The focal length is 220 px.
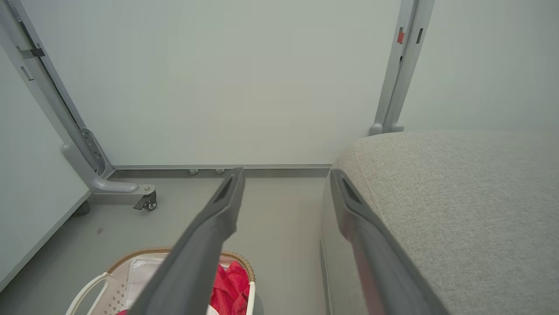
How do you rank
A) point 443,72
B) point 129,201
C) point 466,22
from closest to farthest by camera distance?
point 466,22, point 443,72, point 129,201

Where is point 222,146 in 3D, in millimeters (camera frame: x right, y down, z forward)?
(-198, -34, 743)

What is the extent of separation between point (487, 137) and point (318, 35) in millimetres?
426

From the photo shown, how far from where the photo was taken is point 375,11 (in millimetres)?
514

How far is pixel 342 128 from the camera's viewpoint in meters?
0.694

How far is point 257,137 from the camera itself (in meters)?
0.719

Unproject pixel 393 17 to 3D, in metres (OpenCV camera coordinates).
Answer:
(0.286, -0.346, 0.521)

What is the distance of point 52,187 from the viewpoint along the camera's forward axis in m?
0.563

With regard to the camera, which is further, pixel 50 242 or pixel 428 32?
pixel 50 242

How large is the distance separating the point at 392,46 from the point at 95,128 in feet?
3.146

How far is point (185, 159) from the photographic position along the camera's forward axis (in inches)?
30.57

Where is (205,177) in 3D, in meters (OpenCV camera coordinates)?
(-0.293, 0.086, 0.849)

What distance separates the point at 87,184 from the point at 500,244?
958 mm

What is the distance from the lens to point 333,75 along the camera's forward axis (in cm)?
60.2

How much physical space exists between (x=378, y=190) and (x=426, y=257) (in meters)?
0.104

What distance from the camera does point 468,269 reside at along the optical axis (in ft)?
0.620

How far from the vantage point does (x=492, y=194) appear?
0.812ft

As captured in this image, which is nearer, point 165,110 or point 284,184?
point 165,110

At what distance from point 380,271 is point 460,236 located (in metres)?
0.226

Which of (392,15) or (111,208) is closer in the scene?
(392,15)

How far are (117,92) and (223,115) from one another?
0.325m

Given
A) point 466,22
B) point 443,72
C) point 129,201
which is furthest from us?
point 129,201

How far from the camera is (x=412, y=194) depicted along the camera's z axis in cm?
27.3
